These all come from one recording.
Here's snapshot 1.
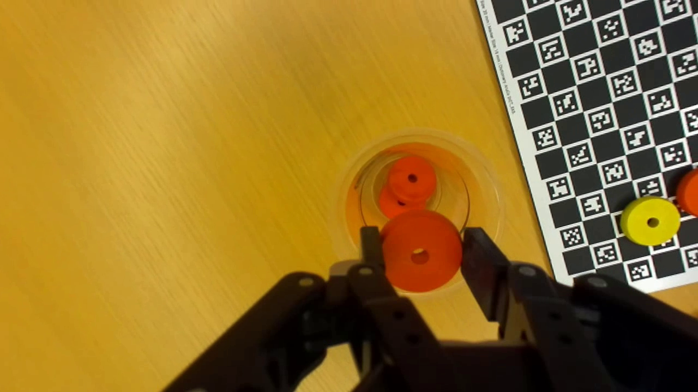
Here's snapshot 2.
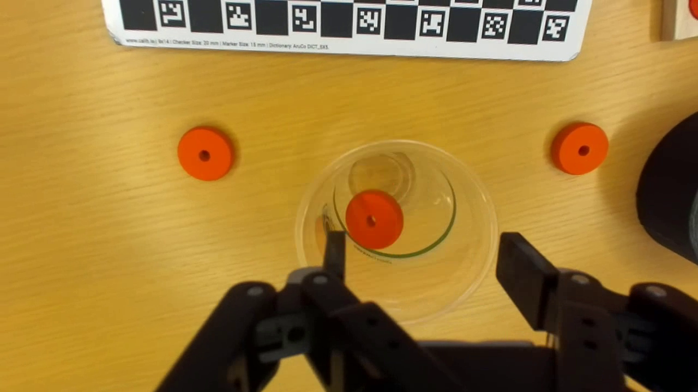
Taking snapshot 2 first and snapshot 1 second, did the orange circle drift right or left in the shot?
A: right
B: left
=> A
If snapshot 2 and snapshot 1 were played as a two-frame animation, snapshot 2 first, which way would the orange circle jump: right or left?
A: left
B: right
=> B
